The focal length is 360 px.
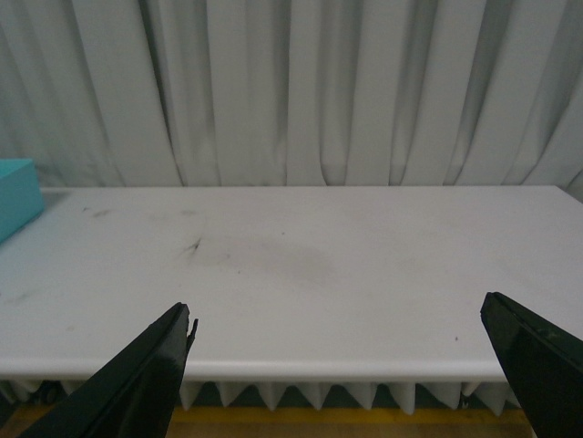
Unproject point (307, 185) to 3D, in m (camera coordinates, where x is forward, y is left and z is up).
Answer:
(0.738, -0.032, 0.076)

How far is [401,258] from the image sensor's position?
55.6cm

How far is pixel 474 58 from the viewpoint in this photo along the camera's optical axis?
2.076ft

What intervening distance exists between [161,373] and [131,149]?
69.4cm

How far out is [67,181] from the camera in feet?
2.424

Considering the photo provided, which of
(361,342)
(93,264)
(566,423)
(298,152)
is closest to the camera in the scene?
(566,423)

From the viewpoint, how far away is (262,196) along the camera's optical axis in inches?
29.16

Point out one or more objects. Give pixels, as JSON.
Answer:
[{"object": "bin", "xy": [19, 195]}]

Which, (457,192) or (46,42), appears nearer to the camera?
(46,42)

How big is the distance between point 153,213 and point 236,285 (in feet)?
0.878

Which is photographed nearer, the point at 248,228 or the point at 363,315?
the point at 363,315

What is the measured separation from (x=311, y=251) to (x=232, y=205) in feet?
0.692

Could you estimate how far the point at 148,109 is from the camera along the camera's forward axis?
65.4cm

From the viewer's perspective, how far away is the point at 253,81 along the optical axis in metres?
0.635

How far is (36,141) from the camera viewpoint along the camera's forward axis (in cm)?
69.4

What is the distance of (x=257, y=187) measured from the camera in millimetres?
738

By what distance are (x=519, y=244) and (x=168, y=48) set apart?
2.180ft

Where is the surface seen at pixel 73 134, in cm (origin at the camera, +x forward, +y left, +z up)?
(68.3, 41.5, 16.8)
